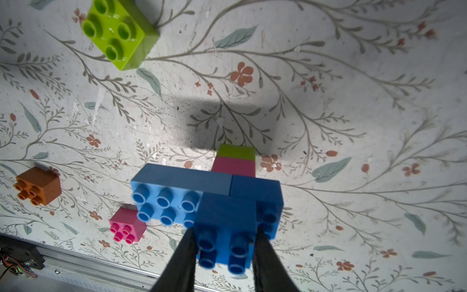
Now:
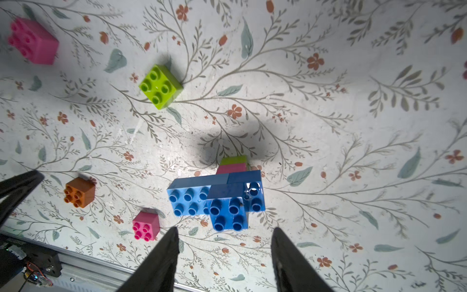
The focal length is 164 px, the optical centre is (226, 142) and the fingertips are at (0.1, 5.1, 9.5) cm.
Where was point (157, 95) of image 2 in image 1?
[114, 44]
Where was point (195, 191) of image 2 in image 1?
[176, 194]
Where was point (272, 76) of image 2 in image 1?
[308, 9]
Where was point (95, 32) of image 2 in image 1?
out of view
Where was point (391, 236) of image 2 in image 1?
[440, 243]
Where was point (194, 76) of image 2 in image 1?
[175, 12]
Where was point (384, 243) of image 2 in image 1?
[427, 249]
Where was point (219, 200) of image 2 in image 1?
[214, 228]
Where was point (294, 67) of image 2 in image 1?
out of view
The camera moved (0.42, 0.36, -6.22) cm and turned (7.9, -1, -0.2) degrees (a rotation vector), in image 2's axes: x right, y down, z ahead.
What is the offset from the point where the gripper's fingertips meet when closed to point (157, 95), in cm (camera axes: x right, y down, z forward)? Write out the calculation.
Match in image 1: (114, 44)
Lens distortion: small
Corrected for the turn = (114, 44) rotated by (-7.9, 1, 0.2) degrees = (126, 73)
Disparity in x = 126 - 157 = -31 px
Pixels from centre = 126 - 226 = -100 px
Depth = (focal length * move right - pixels from centre * move ahead) / disparity = (164 * 0.42 - (-100) * (-6.22)) / (-31) = (68.88 - 622) / (-31) = -553.12 / (-31) = 17.8 cm
Right of the camera: about -7.5 cm
Down from the camera: about -4.8 cm
Offset = (right, down, depth) - fingertips = (-7.5, -4.8, 17.8) - (0.1, 5.1, 9.5) = (-7.6, -9.9, 8.3) cm
Between the fingers? no
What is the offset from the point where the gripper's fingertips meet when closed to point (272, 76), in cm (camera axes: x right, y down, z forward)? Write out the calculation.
Match in image 1: (308, 9)
Lens distortion: small
Corrected for the turn = (308, 9) rotated by (-7.9, 1, 0.2) degrees = (304, 42)
Disparity in y = 42 - 76 = -34 px
Pixels from centre = 42 - 142 = -100 px
Depth = (focal length * move down - pixels from centre * move ahead) / disparity = (164 * 0.36 - (-100) * (-6.22)) / (-34) = (59.04 - 622) / (-34) = -562.96 / (-34) = 16.6 cm
Right of the camera: about 4.6 cm
Down from the camera: about -6.3 cm
Offset = (right, down, depth) - fingertips = (4.6, -6.3, 16.6) - (0.1, 5.1, 9.5) = (4.5, -11.4, 7.1) cm
Between the fingers? no
